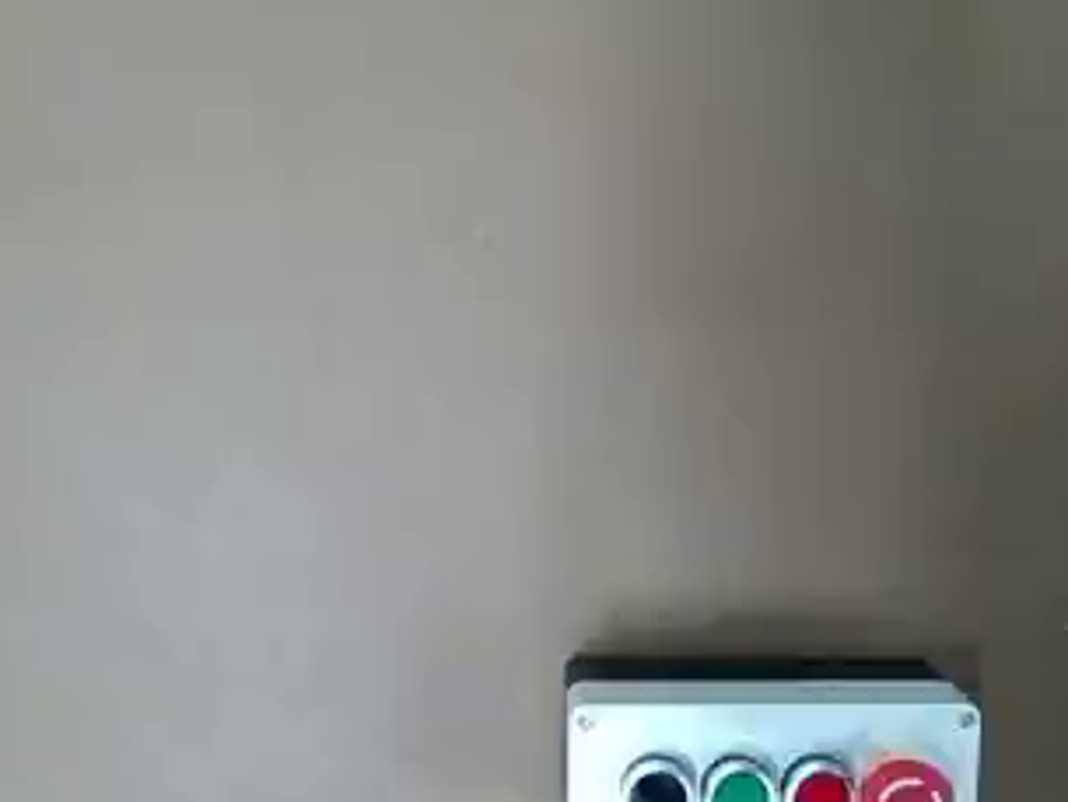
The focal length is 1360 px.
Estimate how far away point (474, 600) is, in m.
0.617
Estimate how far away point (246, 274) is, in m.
0.594
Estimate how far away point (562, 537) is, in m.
0.613
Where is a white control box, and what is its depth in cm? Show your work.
Location: (730, 772)
Edge pixels: (569, 766), (978, 766)
Size in the image = 978 − 569 = 409 px
Actual size ≈ 16.9 cm
Distance = focal length × actual size / size in the image = 1360 × 16.9 / 409 = 56.2 cm
